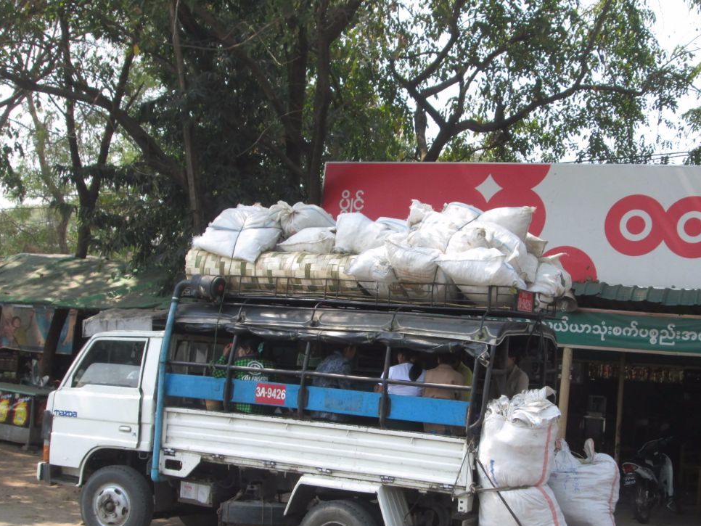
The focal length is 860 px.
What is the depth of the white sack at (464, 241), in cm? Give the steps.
Edges: (444, 251), (488, 243)
Real size: about 36.0 cm
Apparent size = sqrt((488 - 444)^2 + (251 - 243)^2) = 45 px
Distance = focal length * real size / apparent size = 860 * 36.0 / 45 = 688.0 cm
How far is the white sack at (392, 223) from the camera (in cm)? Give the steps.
Edges: (375, 221), (409, 227)
Real size: about 32.1 cm
Apparent size = sqrt((409 - 375)^2 + (227 - 221)^2) = 35 px
Distance = focal length * real size / apparent size = 860 * 32.1 / 35 = 788.7 cm
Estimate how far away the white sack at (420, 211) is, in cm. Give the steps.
Edges: (412, 199), (412, 227)
Real size: about 25.1 cm
Apparent size = 227 - 199 = 28 px
Distance = focal length * real size / apparent size = 860 * 25.1 / 28 = 770.9 cm
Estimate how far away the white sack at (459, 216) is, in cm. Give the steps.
Edges: (450, 202), (471, 221)
Real size: about 24.8 cm
Apparent size = sqrt((471 - 450)^2 + (221 - 202)^2) = 28 px
Distance = focal length * real size / apparent size = 860 * 24.8 / 28 = 761.7 cm
